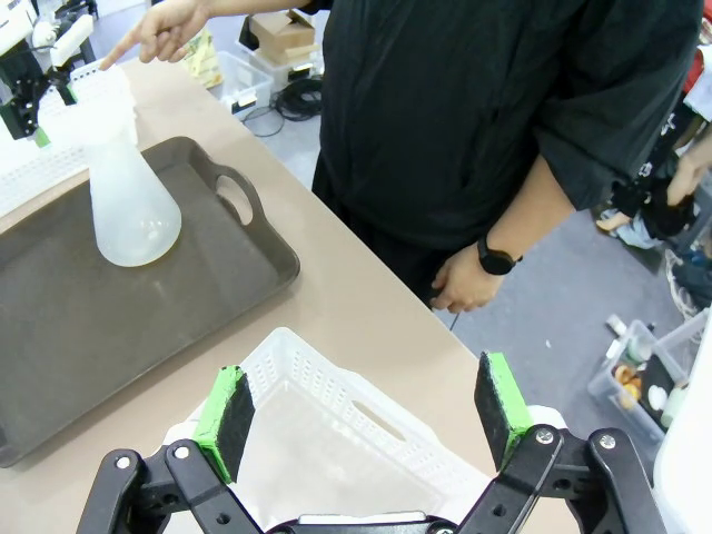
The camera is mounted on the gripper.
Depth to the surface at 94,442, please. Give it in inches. 11.7
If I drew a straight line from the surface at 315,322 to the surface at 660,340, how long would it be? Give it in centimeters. 163.0
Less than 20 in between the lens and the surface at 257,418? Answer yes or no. yes
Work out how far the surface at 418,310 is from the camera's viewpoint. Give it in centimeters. 42.8
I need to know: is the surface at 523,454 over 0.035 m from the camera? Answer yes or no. yes
